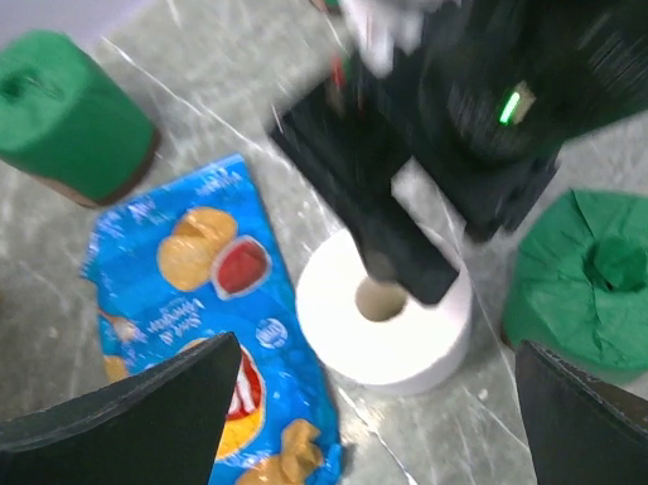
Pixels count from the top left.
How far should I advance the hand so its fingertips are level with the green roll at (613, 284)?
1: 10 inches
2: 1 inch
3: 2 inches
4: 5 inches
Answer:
4
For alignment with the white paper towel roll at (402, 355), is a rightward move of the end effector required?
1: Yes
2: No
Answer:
1
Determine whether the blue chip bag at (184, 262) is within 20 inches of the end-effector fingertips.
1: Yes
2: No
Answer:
1
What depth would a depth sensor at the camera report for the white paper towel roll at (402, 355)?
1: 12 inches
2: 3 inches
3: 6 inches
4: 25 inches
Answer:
1
